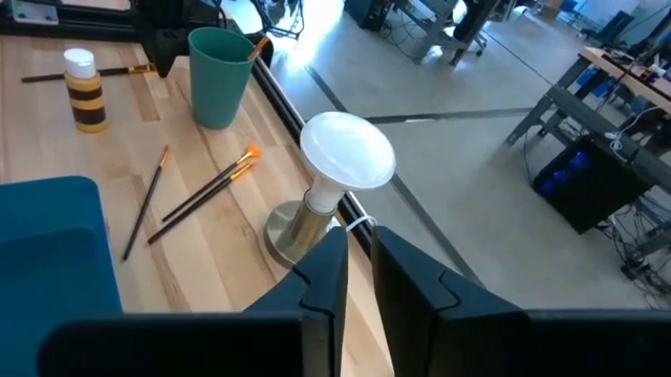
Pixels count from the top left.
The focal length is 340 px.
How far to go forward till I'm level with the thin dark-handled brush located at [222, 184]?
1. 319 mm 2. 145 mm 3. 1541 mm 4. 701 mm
1
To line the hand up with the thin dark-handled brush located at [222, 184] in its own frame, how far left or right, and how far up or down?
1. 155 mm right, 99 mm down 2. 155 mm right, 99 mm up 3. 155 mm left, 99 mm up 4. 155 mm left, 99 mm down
4
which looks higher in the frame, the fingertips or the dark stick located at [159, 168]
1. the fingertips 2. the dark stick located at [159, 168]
2
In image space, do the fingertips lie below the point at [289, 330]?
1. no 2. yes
1
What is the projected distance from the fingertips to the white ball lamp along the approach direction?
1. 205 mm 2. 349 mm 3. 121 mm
1
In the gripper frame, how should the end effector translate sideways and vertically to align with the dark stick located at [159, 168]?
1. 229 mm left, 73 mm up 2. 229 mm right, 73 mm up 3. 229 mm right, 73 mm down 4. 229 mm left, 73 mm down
4
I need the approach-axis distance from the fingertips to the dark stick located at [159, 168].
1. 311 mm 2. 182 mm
1
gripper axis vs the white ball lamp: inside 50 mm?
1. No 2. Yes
2
